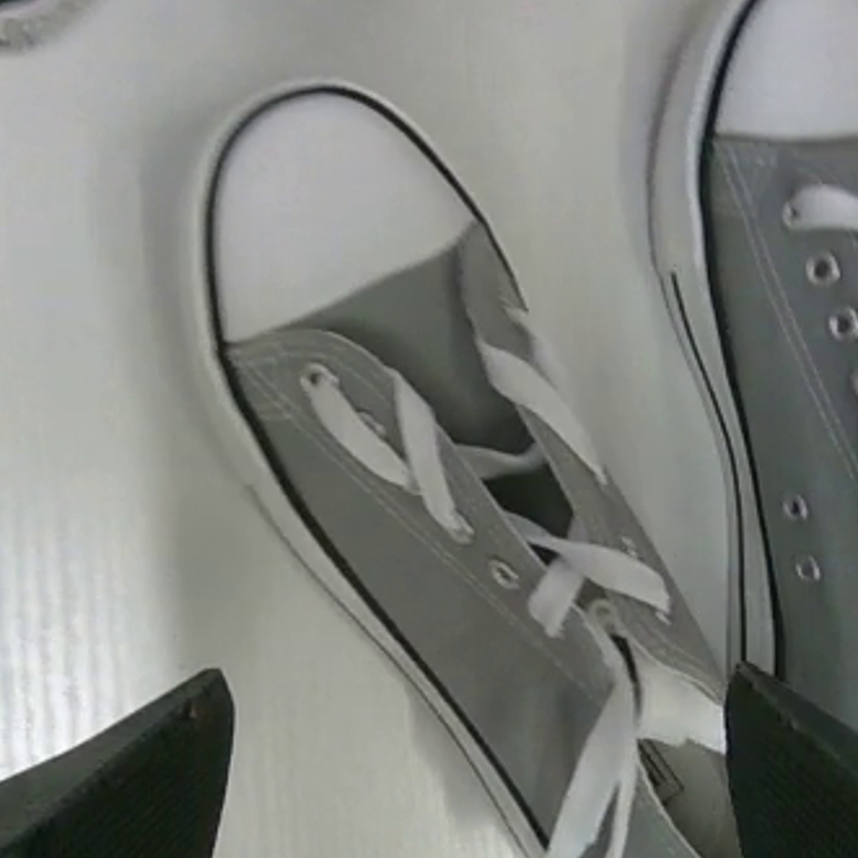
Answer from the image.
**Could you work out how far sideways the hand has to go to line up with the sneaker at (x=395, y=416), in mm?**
18 to the left

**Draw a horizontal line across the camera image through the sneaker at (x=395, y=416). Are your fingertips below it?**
yes

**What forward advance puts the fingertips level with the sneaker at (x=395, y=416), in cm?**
10.0

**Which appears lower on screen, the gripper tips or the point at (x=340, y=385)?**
the gripper tips

